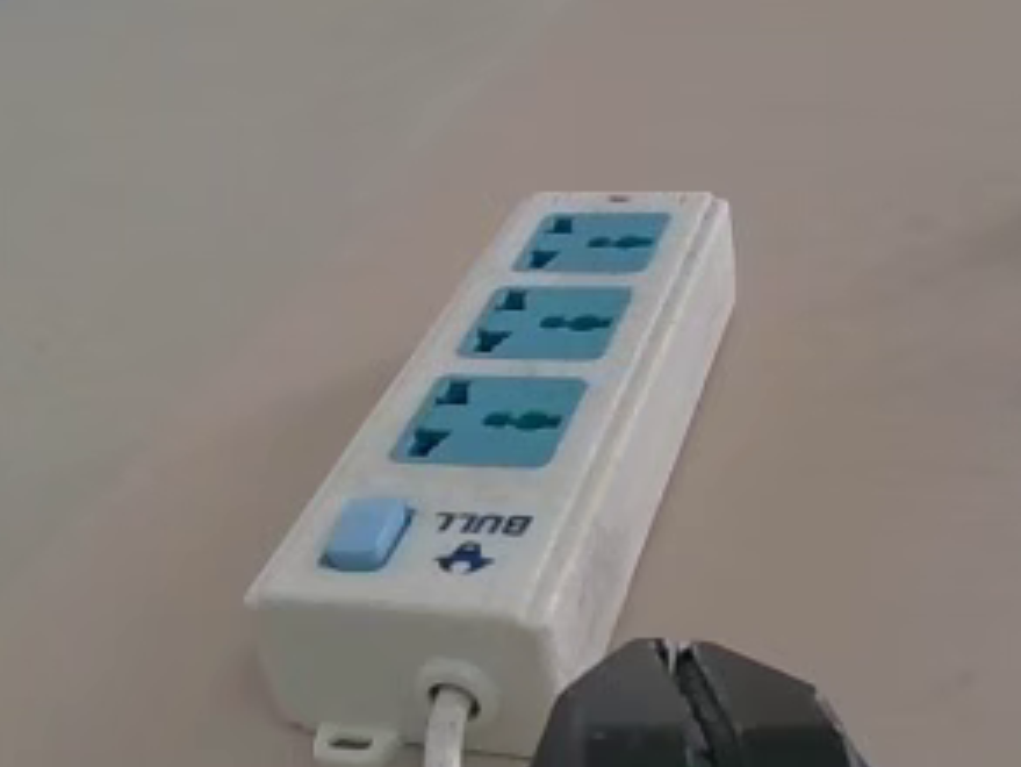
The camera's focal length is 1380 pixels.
Do you know how wide the power strip is? No need to be exact.
0.06 m

camera to the blue switch distance pls
No need to be exact.
0.24 m

